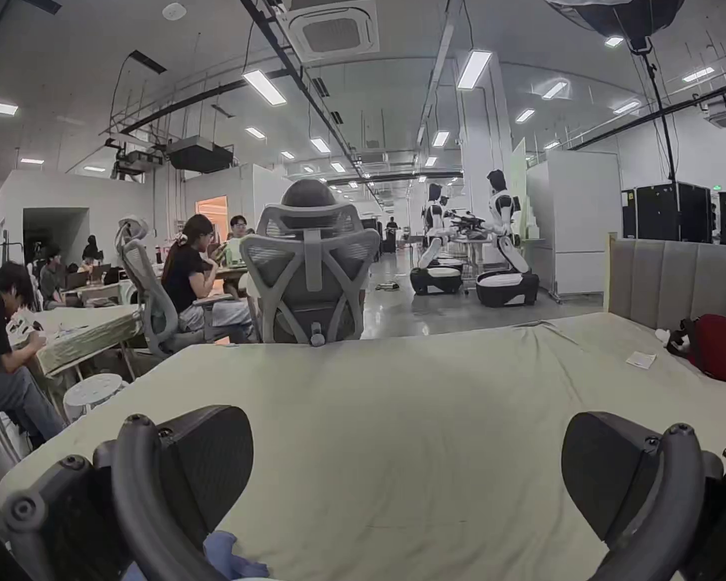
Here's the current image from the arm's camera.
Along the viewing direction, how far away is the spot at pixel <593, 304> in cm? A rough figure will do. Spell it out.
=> Two hundred thirty-nine centimetres
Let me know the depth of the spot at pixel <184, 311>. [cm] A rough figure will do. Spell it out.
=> One hundred fifty-two centimetres
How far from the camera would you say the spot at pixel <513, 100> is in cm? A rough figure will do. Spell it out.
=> Five hundred nine centimetres
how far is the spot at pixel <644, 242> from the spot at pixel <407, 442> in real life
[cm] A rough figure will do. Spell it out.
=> One hundred thirteen centimetres
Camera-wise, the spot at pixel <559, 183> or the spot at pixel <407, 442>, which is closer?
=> The spot at pixel <407, 442>
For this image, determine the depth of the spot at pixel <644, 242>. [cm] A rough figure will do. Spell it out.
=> Seventy-two centimetres
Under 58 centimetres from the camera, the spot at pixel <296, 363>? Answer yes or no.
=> No
